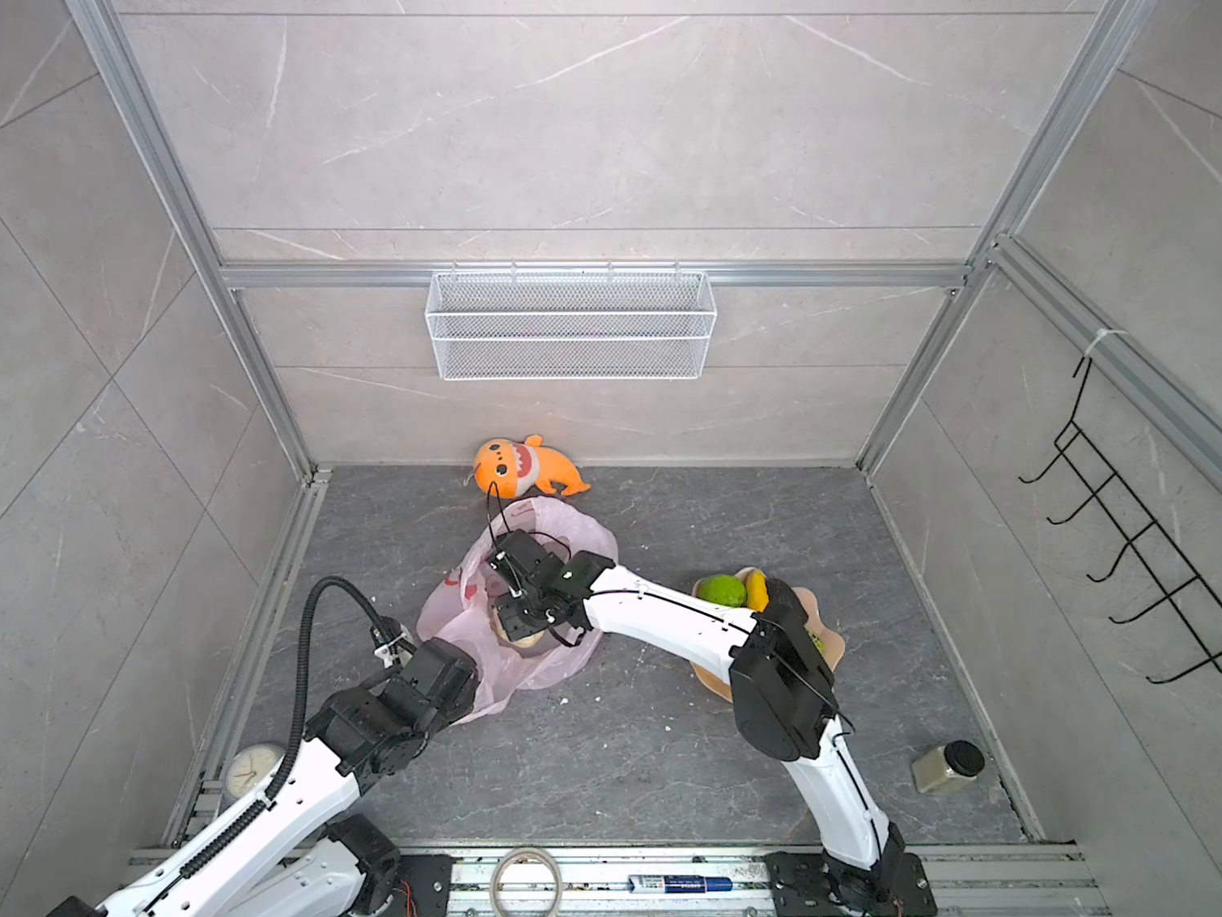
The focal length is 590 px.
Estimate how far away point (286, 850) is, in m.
0.484
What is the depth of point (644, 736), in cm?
87.7
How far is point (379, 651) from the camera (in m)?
0.701
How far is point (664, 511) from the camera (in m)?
1.163
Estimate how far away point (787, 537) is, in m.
1.119
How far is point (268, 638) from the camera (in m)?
1.009
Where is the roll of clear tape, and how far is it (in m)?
(524, 851), 0.764 m
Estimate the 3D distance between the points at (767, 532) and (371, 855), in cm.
84.4
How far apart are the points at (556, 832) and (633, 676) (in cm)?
25.3
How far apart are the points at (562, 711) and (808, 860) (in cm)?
37.8
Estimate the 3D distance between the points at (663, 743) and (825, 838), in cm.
26.5
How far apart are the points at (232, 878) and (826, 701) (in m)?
0.526
